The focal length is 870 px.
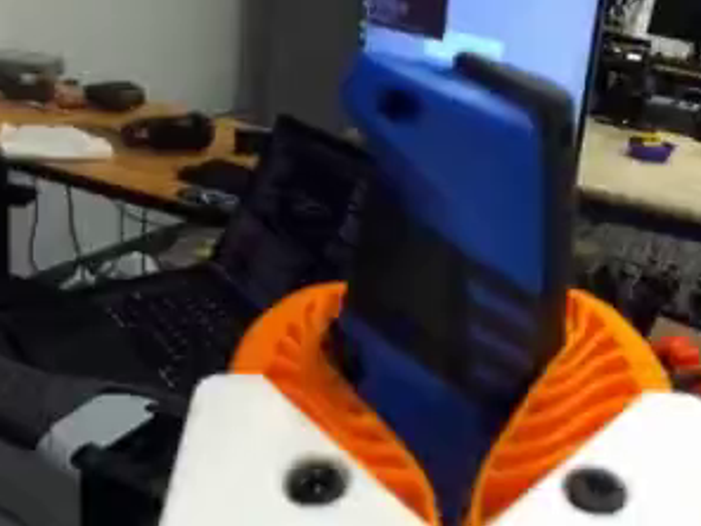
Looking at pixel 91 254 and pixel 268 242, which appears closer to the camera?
pixel 268 242

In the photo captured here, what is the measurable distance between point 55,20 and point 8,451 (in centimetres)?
240.3

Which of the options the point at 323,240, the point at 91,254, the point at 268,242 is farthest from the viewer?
the point at 91,254

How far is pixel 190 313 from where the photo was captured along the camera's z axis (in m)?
0.953

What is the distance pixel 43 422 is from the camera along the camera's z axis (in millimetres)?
406

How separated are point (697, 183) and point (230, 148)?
1207 mm

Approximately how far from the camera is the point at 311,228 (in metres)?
0.911

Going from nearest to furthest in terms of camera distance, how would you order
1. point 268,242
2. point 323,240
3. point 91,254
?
point 323,240, point 268,242, point 91,254

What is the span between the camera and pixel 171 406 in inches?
16.66

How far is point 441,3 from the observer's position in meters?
1.571

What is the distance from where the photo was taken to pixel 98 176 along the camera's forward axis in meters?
1.663

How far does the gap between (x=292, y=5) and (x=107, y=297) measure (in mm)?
2551

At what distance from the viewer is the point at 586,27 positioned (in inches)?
54.11

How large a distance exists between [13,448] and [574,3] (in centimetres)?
121.1

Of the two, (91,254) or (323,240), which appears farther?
(91,254)

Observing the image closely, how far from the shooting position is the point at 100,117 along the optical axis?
2.070 meters

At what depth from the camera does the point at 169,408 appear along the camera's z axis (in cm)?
42.0

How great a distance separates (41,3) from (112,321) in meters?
1.883

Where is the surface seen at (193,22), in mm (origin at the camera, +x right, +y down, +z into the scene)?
(-559, -862, 3137)

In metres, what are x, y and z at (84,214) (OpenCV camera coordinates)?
(-0.871, -0.162, 2.938)

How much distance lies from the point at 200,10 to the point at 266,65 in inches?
14.32

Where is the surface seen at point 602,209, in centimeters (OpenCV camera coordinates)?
(60.4, -12.8, 203.1)
